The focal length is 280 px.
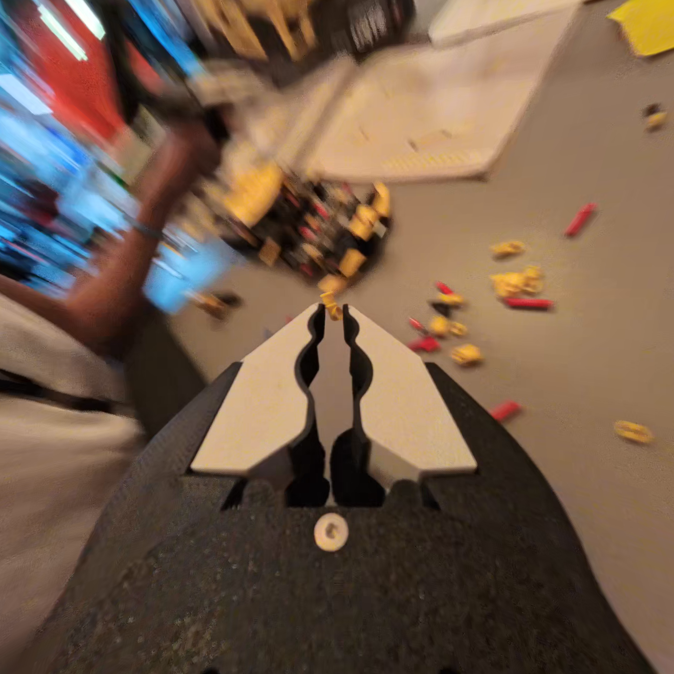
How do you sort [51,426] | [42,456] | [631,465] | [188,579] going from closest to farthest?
1. [188,579]
2. [631,465]
3. [42,456]
4. [51,426]

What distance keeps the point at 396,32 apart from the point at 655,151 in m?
0.40

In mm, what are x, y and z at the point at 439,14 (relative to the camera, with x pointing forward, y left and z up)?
(364, -132, 415)

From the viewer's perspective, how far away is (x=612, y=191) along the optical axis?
17.8cm

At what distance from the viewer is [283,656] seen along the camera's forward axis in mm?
37

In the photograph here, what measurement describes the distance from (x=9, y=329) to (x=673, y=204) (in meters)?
0.55

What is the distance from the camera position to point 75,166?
2.47 m

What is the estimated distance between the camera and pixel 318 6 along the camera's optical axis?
0.40m

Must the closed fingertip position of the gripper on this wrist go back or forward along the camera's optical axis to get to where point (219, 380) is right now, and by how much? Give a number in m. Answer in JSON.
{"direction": "back", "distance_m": 0.064}

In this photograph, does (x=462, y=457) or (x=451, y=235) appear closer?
(x=462, y=457)

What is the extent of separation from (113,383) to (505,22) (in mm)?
613

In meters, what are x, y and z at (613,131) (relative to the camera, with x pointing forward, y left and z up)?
(0.193, -0.188, 0.140)

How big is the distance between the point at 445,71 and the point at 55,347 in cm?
53.3

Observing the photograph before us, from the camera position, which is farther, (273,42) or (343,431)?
(273,42)

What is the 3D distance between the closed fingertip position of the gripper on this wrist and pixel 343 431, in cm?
10.2

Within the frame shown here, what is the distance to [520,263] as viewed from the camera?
0.19 metres

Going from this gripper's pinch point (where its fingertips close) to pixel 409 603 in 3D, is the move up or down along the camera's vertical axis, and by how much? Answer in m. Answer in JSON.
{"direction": "down", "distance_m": 0.054}

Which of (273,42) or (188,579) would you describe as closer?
(188,579)

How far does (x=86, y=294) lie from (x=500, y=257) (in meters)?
0.50

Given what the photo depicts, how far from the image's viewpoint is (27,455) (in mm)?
202

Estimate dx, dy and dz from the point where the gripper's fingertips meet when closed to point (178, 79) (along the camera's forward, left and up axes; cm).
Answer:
(19.8, 19.6, 30.3)

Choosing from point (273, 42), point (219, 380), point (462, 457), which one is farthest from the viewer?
point (273, 42)

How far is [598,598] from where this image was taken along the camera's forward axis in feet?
0.15

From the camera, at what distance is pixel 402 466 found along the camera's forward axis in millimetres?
65

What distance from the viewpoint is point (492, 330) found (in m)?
0.18

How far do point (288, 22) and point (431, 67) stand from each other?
11.04 inches

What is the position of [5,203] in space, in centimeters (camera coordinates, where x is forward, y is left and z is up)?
(289.1, 338.7, 136.2)
